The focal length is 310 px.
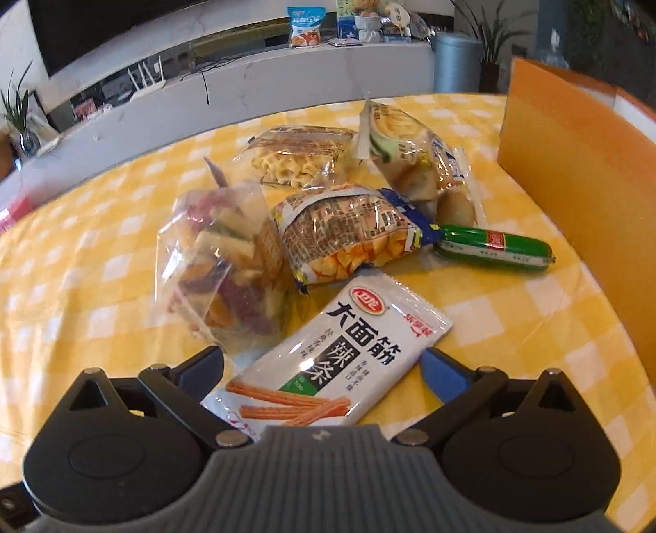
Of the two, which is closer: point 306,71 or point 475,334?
point 475,334

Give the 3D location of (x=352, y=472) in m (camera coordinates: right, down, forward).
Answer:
(0.005, 0.035, 0.048)

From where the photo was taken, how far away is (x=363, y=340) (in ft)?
0.511

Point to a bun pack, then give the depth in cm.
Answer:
(410, 156), 17.1 cm

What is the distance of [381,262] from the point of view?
0.596 feet

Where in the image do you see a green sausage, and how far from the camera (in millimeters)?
[492,245], 173 millimeters

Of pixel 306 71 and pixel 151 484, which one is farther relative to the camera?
pixel 306 71

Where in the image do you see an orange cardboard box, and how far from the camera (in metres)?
(574,184), 0.169 metres

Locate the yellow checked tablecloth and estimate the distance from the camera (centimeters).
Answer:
(82, 262), 23.7 centimeters

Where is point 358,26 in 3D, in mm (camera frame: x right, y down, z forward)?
(184, -1295, 1192)

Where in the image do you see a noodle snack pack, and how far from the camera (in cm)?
(299, 156), 24.4 cm

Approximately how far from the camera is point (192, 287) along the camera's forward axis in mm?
131

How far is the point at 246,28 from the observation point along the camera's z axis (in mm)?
1181

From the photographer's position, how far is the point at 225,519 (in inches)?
1.42

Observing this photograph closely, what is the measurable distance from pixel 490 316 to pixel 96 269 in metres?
0.318

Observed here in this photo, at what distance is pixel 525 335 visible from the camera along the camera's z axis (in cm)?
15.3

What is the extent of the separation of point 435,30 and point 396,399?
1.864 metres

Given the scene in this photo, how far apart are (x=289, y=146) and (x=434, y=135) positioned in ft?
0.405

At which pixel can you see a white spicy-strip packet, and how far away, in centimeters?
(328, 356), 15.1 centimeters

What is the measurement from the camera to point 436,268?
192 millimetres

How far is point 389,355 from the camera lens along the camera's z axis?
150 mm

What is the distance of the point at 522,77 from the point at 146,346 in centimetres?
36.1

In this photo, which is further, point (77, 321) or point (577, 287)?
point (77, 321)
